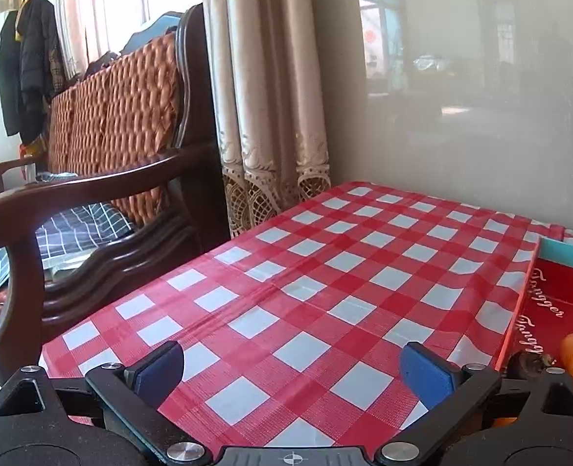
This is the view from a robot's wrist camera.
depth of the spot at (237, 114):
60.6 cm
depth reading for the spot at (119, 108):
93.8 cm
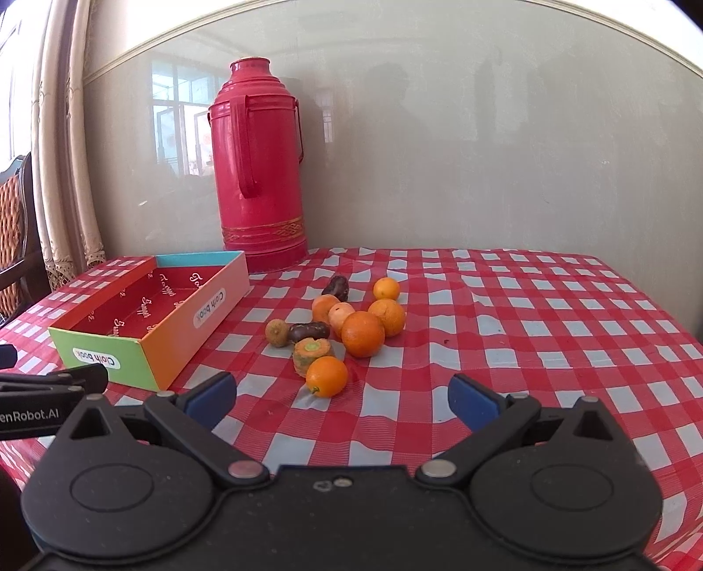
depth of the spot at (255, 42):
49.1 cm
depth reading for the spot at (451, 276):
45.3 cm
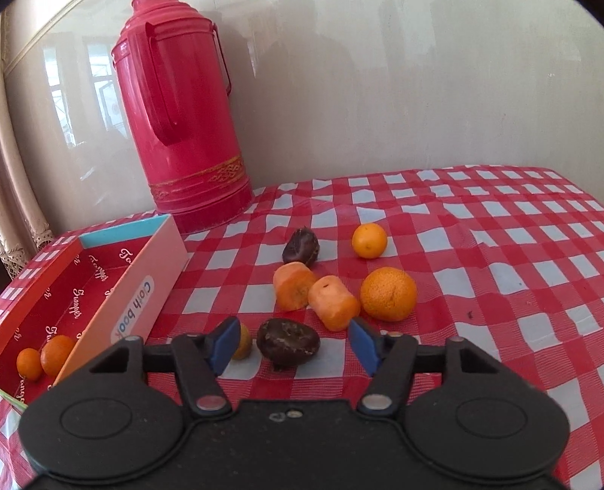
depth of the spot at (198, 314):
22.8 cm
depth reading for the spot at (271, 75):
37.8 cm
